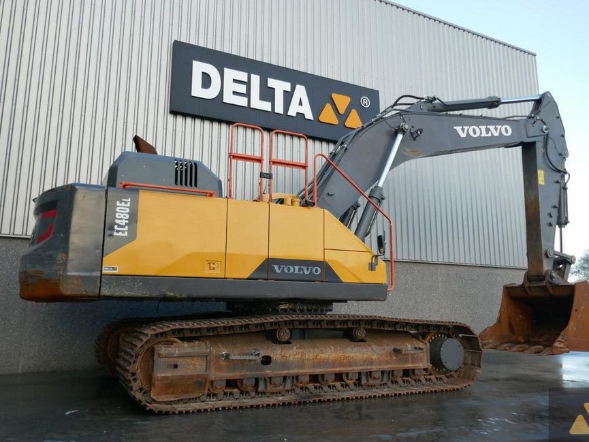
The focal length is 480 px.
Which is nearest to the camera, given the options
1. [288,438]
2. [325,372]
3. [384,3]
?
[288,438]

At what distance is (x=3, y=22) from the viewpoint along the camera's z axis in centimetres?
829

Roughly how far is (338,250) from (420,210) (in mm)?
6514

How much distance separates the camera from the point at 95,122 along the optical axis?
8.75 metres

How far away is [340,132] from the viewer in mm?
11203

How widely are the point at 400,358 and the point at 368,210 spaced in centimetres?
214

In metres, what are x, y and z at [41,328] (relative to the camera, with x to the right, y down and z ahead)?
(-4.16, 1.77, 7.82)

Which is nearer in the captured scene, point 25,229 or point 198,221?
point 198,221

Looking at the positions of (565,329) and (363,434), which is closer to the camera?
(363,434)

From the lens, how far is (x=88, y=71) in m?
8.84

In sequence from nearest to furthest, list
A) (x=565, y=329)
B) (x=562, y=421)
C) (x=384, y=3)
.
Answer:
(x=562, y=421)
(x=565, y=329)
(x=384, y=3)

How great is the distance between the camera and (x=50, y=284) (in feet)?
16.0

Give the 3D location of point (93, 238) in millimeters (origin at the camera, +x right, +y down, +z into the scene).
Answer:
(-2096, 184, 4955)

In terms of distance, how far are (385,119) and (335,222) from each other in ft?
8.15

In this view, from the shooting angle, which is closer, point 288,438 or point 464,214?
point 288,438

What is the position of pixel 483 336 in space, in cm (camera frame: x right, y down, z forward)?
(331, 201, 834)

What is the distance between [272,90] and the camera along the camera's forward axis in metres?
10.5

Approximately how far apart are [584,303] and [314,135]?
6.21m

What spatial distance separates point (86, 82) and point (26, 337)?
4612 mm

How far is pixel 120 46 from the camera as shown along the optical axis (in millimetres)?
9199

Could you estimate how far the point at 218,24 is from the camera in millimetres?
10197

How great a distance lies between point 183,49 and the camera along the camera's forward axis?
9631 millimetres

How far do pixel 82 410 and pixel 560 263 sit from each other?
26.2ft
